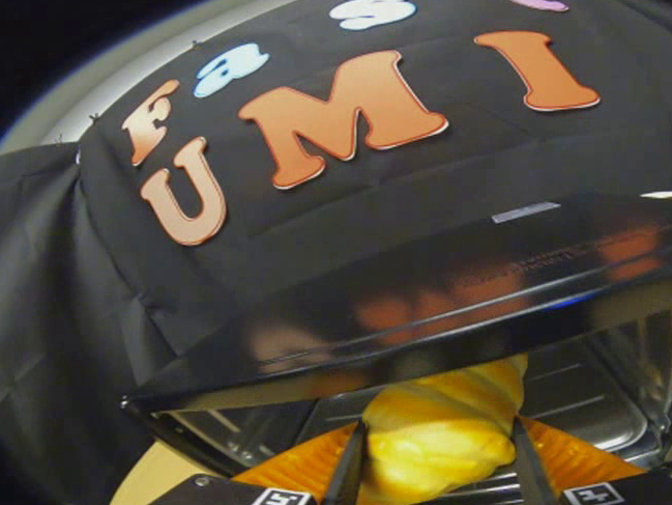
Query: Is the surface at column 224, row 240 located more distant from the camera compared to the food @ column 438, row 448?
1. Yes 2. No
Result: 1
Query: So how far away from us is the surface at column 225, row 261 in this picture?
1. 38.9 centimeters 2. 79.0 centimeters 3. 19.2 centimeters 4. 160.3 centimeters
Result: 2
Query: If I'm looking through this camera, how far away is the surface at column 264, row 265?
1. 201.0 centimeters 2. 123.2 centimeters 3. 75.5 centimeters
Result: 3
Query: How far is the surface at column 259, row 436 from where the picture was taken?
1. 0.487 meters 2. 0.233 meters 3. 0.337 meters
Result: 2
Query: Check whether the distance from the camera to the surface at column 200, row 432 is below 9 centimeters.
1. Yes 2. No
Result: 2
